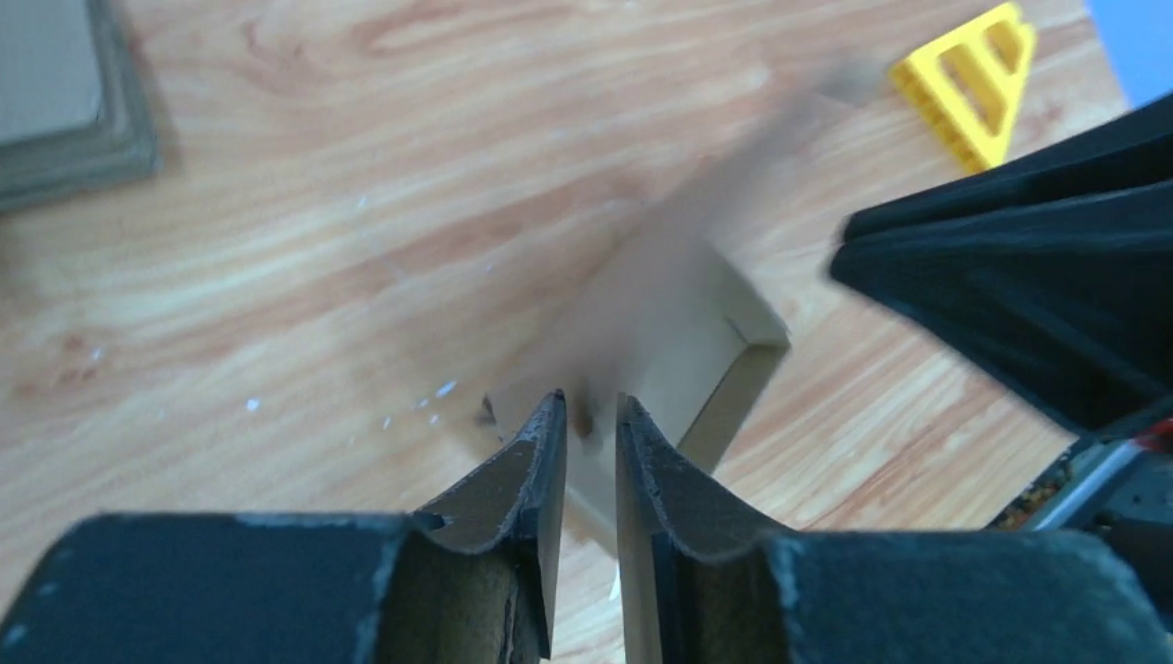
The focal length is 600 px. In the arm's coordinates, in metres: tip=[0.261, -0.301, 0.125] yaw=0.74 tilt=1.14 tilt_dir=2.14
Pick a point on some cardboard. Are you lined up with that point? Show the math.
Cardboard: at (79, 144)
Where the gripper would land if lowered straight down: (497, 431)
Offset right in the image ≈ -0.140 m
Offset up in the image ≈ 0.078 m
Image right, in the arm's axes = (cos(yaw), sin(yaw)) = (cos(0.74), sin(0.74)) = (0.738, 0.674)
Image up, in the arm's axes = (-sin(yaw), cos(yaw)) = (-0.674, 0.738)
Move = offset right · image right + offset up · image up = -0.140 · (0.738, 0.674) + 0.078 · (-0.674, 0.738) = (-0.156, -0.037) m
Target = tip + move = (0.261, -0.301) + (-0.156, -0.037) = (0.105, -0.338) m
Length of the move = √((-0.156)² + (-0.037)²) = 0.160 m
Lined up (within 0.02 m)? 0.160 ≥ 0.02, so no
